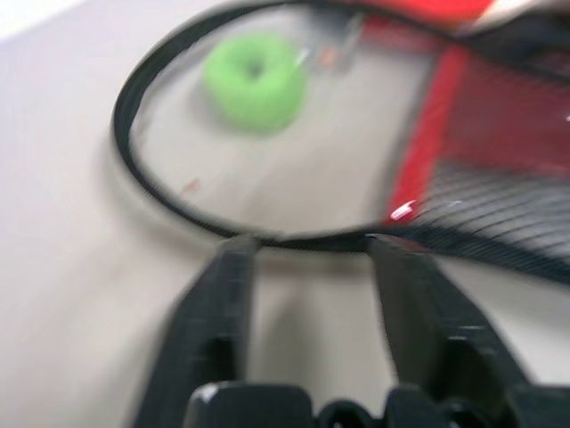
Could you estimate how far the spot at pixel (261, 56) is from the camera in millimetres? 199 mm.
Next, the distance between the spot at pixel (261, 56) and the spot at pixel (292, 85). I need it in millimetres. 25 mm.
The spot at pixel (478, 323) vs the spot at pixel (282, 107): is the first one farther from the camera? No.
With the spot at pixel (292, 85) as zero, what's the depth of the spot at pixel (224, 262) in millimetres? -113 mm.
